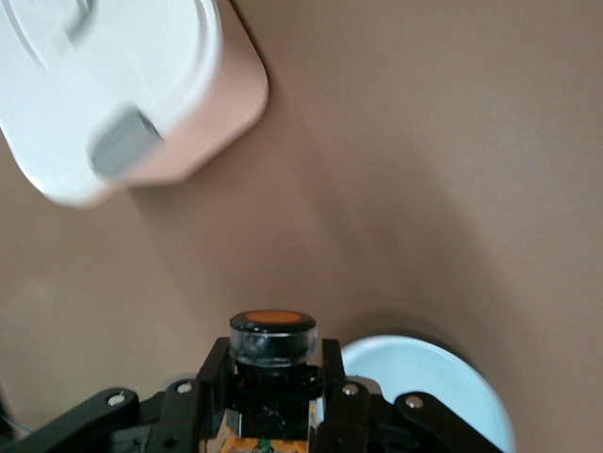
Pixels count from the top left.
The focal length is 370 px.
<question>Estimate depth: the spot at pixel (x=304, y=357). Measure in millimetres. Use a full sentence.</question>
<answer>The spot at pixel (x=304, y=357) appears at a camera distance of 139 millimetres.</answer>
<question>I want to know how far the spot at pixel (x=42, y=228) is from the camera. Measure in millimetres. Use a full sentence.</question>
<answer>Looking through the camera, the spot at pixel (x=42, y=228) is about 573 millimetres away.</answer>
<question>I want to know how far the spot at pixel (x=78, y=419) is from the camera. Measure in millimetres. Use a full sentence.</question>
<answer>The spot at pixel (x=78, y=419) lies at roughly 101 millimetres from the camera.</answer>
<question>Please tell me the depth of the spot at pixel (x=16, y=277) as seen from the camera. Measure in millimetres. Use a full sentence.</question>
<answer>Seen from the camera, the spot at pixel (x=16, y=277) lies at a depth of 613 millimetres.</answer>
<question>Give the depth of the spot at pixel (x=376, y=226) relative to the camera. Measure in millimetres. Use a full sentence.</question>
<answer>The range from the camera to the spot at pixel (x=376, y=226) is 370 millimetres.</answer>
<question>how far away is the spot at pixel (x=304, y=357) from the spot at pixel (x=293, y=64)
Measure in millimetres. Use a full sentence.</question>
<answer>distance from the spot at pixel (x=293, y=64) to the spot at pixel (x=304, y=357) is roughly 333 millimetres</answer>
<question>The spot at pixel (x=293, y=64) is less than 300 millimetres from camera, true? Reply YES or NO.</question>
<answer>NO</answer>
